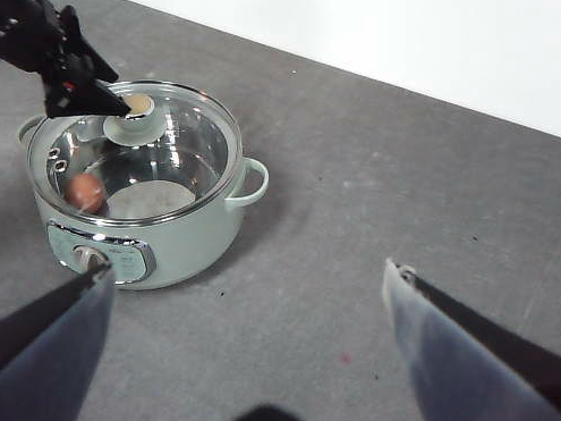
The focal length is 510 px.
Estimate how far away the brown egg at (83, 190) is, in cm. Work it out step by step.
Real size ≈ 4.7 cm
Edges: (69, 183), (103, 201)
Size in pixels = √((103 − 69)² + (201 − 183)²) = 38 px
Depth = focal length × real size ÷ size in pixels = 510 × 4.7 ÷ 38 = 63.1 cm
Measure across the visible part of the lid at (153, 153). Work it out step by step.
Real size ≈ 23.1 cm
Edges: (28, 153), (240, 153)
Size in pixels = 240 − 28 = 212 px
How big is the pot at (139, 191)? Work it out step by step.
Real size ≈ 22.8 cm
Edges: (45, 225), (241, 142)
Size in pixels = √((241 − 45)² + (225 − 142)²) = 213 px
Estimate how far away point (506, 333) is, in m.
0.10
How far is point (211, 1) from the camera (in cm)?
97.5
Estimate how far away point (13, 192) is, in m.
0.69
